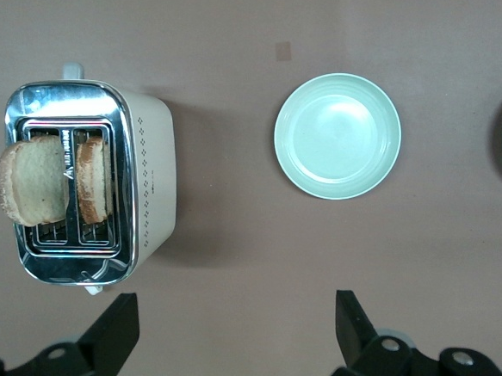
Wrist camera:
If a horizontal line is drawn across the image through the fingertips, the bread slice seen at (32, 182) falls above it.
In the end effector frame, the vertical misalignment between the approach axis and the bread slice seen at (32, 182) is 3.3 centimetres up.
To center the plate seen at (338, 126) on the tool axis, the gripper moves 13.7 centimetres right and 10.5 centimetres up.
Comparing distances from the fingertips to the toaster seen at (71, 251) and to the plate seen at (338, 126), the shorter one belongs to the toaster.
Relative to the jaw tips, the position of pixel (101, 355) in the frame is lower.
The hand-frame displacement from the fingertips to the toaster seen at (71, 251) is 22.1 centimetres left, 5.4 centimetres down and 23.5 centimetres forward.
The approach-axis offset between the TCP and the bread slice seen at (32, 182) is 21.1 centimetres.
